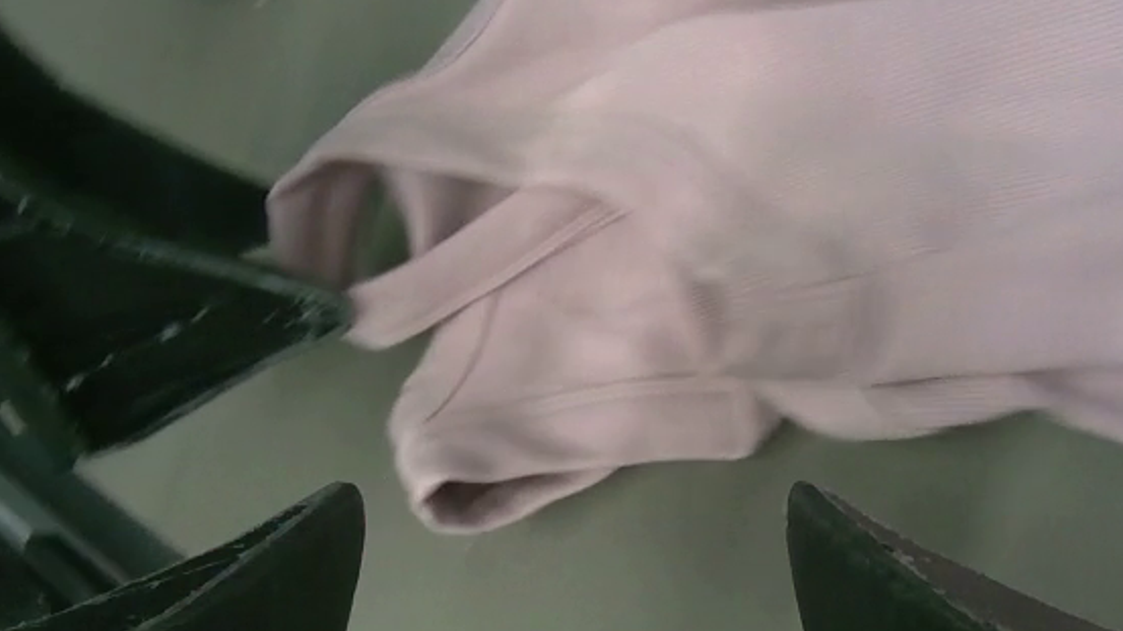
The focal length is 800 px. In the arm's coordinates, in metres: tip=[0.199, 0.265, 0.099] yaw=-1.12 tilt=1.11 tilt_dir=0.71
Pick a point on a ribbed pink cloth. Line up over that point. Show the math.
Ribbed pink cloth: at (849, 167)
Going straight down, the gripper lands at: (716, 512)
Gap right in the image ≈ 0.045 m
Gap up in the image ≈ 0.082 m
Image right, in the arm's axes = (cos(yaw), sin(yaw)) = (cos(-1.12), sin(-1.12)) = (0.436, -0.900)
Image up, in the arm's axes = (-sin(yaw), cos(yaw)) = (0.900, 0.436)
Move = gap right × image right + gap up × image up = 0.045 × (0.436, -0.900) + 0.082 × (0.900, 0.436) = (0.093, -0.005) m
Target = tip + move = (0.199, 0.265) + (0.093, -0.005) = (0.292, 0.260) m
Distance to move = √(0.093² + (-0.005)²) = 0.093 m
Already lined up (within 0.02 m)? 0.093 ≥ 0.02, so no
